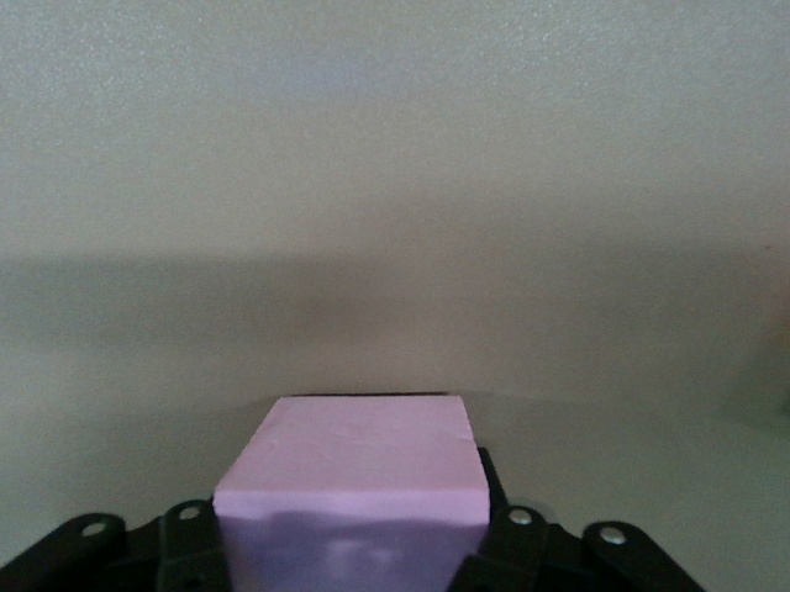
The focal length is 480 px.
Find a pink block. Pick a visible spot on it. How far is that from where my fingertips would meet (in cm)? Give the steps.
Where the fingertips would meet: pixel (368, 482), depth ~ 16.4 cm
Pink block: pixel (352, 493), depth ~ 10.9 cm
Ahead = object depth - fingertip depth = 10.9 - 16.4 = -5.5 cm
Right of the fingertips ~ 0.0 cm
Down from the fingertips ~ -1.8 cm
Distance = sqrt(ahead**2 + right**2 + down**2) = sqrt((-5.5)**2 + 0.0**2 + (-1.8)**2) = 5.8 cm
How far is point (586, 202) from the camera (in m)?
0.153
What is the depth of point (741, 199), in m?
0.154
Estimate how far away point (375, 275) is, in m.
0.156
